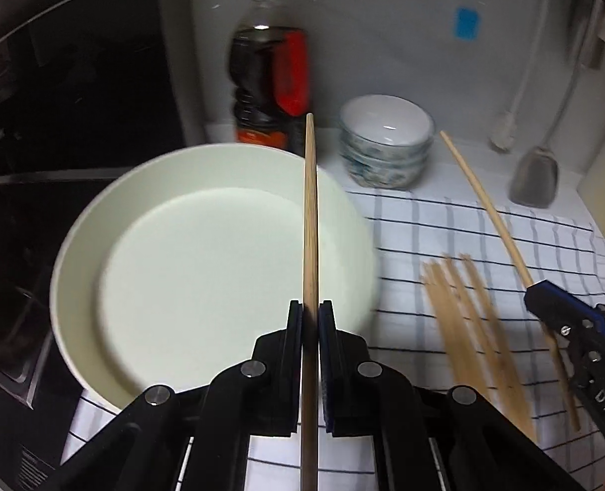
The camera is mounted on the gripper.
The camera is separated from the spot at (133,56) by 27.7cm.
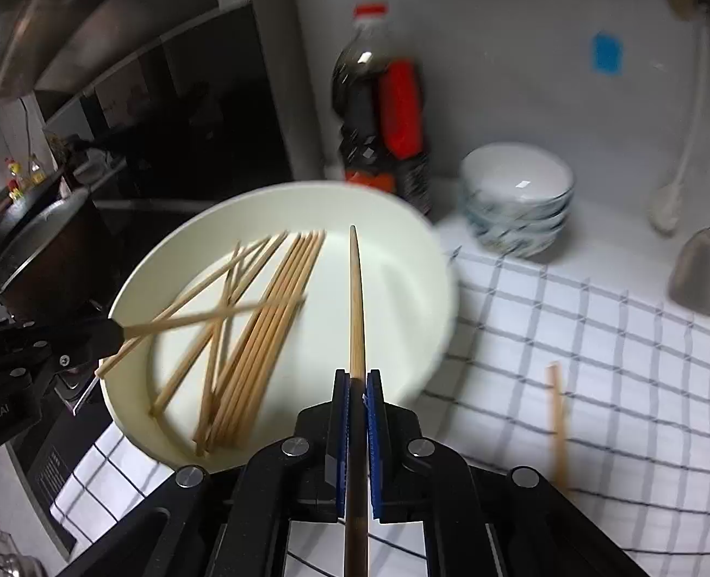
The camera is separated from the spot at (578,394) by 22.3cm.
